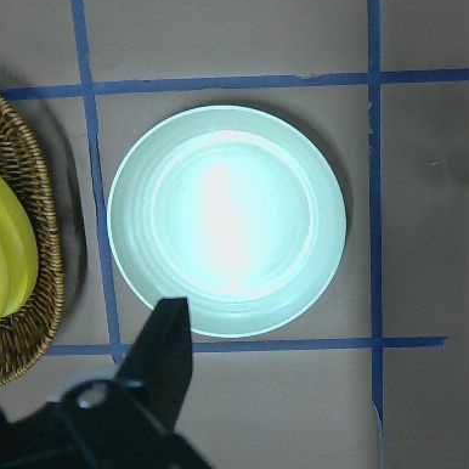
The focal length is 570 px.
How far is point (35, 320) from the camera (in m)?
0.49
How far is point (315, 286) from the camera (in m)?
0.48
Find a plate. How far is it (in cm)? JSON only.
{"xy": [226, 216], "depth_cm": 48.5}
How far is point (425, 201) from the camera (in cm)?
48.7
